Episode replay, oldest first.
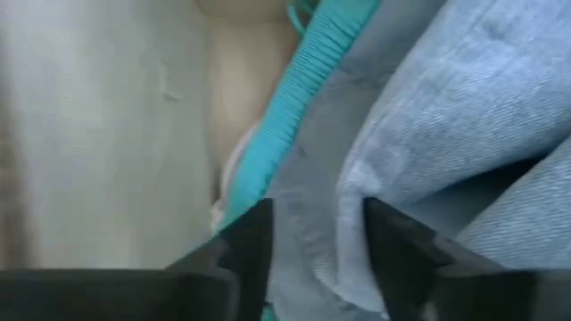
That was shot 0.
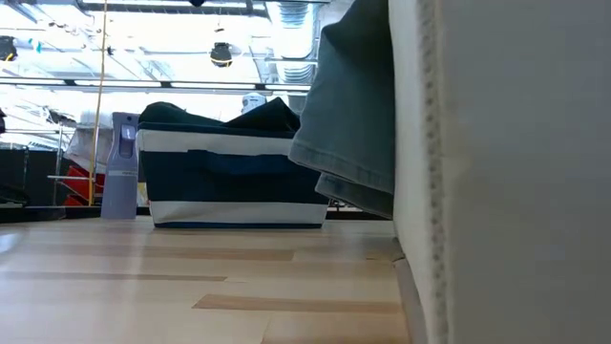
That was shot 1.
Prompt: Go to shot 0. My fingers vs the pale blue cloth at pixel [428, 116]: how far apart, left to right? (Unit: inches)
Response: 1.4 in right

